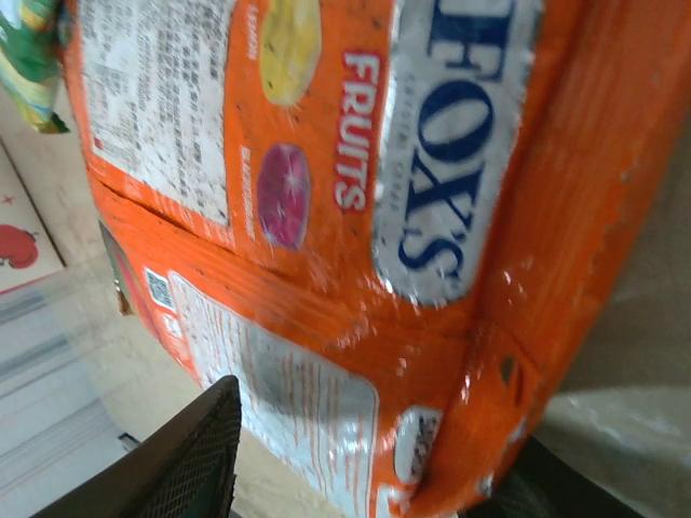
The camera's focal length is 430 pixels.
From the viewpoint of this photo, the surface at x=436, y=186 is 5.2 centimetres away.
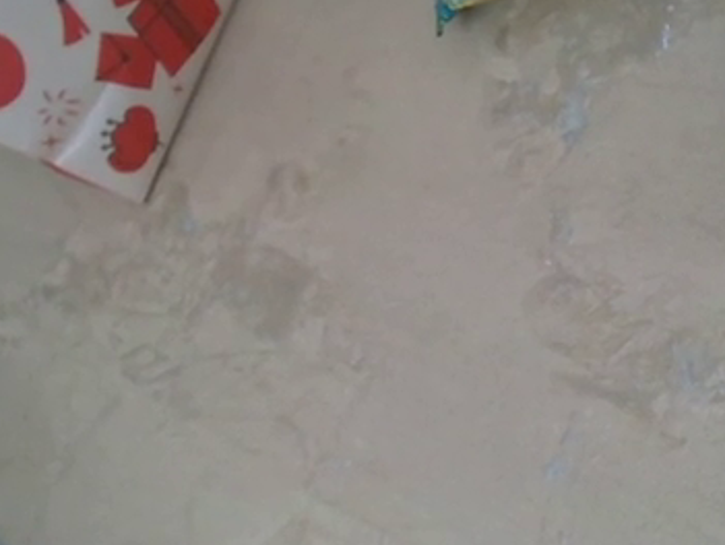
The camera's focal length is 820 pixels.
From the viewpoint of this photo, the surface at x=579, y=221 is 29.5 centimetres away.
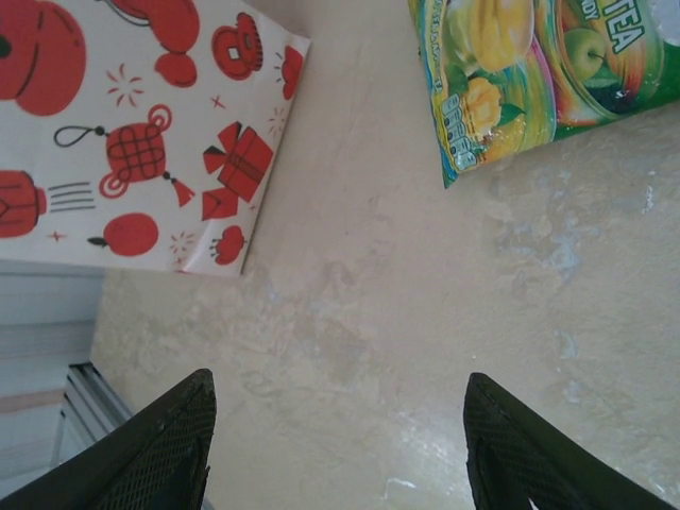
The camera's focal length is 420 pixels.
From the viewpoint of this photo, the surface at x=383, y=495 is 26.9 centimetres away.
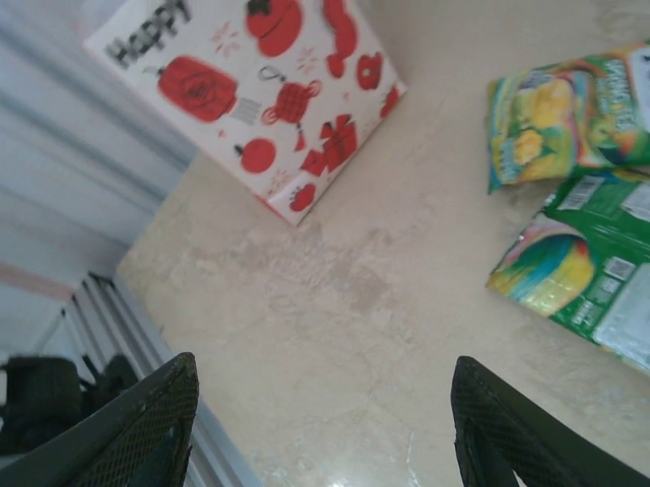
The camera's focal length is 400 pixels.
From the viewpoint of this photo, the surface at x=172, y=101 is 31.6 centimetres away.
